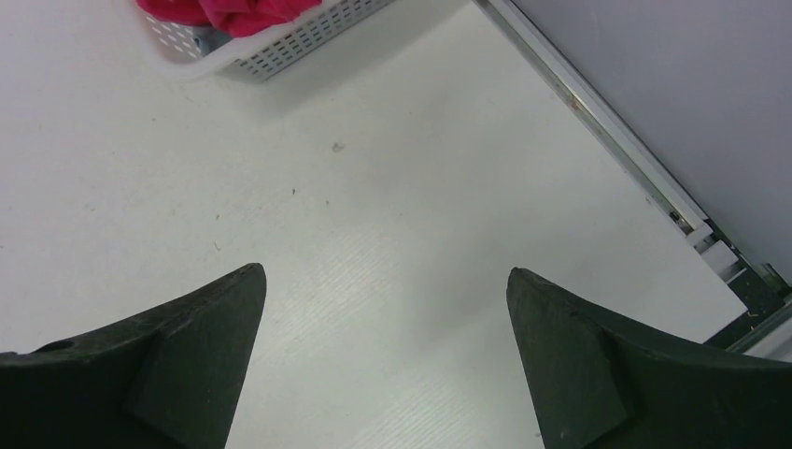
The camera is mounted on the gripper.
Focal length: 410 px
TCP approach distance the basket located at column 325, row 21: 26.8 centimeters
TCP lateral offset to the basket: Left 5.3 centimeters
